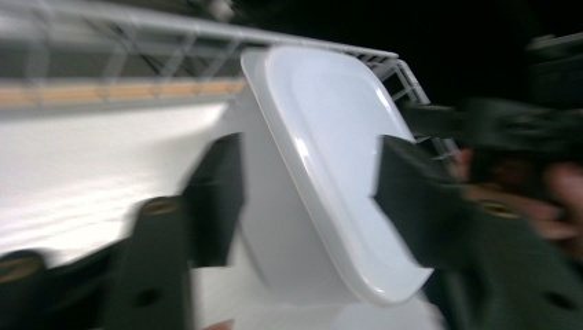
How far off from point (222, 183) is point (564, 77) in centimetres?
27.3

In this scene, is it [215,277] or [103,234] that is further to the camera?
[215,277]

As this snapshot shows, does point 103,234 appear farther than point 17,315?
Yes

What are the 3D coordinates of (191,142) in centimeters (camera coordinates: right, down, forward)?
(-13.1, -3.0, 39.1)

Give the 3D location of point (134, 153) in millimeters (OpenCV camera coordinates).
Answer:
(-179, -14, 338)

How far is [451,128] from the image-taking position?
207mm

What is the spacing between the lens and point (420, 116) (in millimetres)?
217

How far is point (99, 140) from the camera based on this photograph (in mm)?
321

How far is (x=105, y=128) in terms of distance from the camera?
33.0 cm

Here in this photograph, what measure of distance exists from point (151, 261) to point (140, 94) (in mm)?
373

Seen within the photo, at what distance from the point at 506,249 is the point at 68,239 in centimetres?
32.3

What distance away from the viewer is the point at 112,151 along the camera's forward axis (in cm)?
32.4

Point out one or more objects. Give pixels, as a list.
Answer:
- tub [323, 150]

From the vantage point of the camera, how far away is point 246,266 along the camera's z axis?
362mm

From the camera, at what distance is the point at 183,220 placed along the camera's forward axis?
7.1 centimetres

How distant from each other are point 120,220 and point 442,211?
0.309m

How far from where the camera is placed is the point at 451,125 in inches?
8.16

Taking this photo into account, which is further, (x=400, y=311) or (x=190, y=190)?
(x=400, y=311)
